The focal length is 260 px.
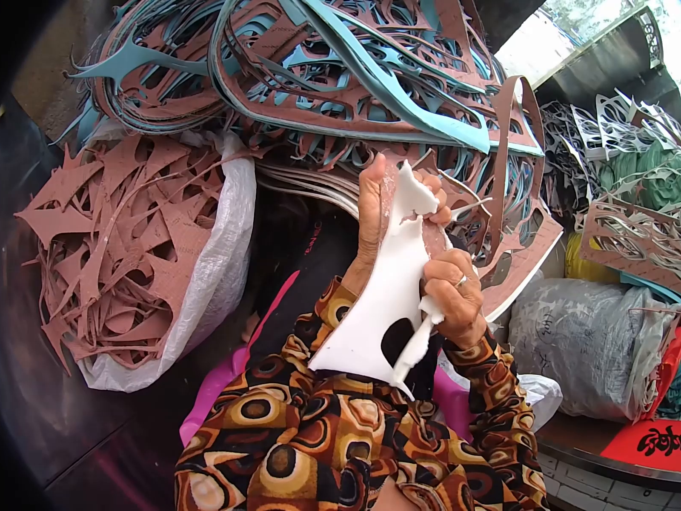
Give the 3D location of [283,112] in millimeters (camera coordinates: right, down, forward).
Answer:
(-96, -225, 366)

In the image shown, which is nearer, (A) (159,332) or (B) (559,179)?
(A) (159,332)

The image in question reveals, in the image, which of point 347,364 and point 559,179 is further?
point 559,179

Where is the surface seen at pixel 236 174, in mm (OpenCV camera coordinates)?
(-156, -119, 355)

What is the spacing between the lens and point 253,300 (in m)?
0.786

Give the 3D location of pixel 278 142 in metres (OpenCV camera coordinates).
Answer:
(-0.133, -0.230, 0.493)

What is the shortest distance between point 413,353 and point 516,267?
486mm

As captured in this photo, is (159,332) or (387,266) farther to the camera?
(159,332)

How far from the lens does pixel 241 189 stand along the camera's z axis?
0.357m

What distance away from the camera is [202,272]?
30.6cm

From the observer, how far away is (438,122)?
41.6 centimetres

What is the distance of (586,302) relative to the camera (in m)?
0.549

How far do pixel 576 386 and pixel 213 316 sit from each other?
3.063 feet

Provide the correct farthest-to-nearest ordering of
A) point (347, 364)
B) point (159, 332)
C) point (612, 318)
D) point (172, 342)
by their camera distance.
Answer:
point (612, 318) → point (159, 332) → point (172, 342) → point (347, 364)

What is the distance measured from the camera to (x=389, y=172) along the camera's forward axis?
1.490 ft

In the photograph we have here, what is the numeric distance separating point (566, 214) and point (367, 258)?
4.450 feet

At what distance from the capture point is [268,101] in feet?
1.422

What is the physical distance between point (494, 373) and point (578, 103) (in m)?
1.698

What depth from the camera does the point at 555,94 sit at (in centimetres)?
88.3

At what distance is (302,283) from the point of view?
17.41 inches

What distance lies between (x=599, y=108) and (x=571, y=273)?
3.268ft

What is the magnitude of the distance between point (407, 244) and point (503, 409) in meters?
0.271

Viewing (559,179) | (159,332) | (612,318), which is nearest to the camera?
(159,332)
